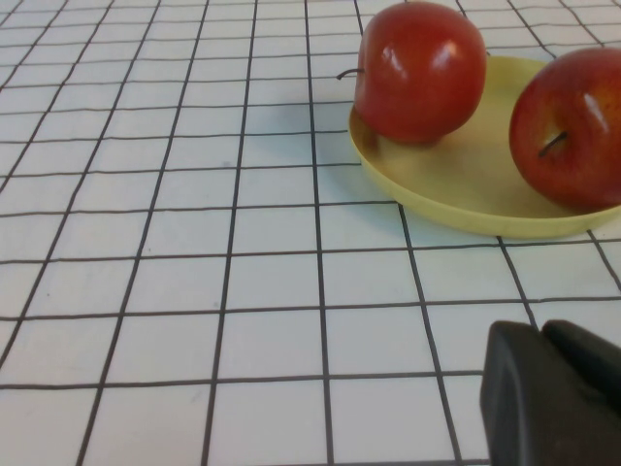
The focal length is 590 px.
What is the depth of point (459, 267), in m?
0.30
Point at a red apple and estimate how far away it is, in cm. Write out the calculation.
Position in the image: (566, 118)
Opposite edges: (565, 55), (565, 205)
Apparent size = 205 − 55 = 150 px
Actual size ≈ 7.5 cm
Depth = focal length × actual size ÷ apparent size = 590 × 7.5 ÷ 150 = 29.5 cm
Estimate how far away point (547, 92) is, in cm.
29.6
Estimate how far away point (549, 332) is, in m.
0.11
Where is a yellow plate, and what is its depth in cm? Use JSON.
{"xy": [464, 183], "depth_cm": 35.0}
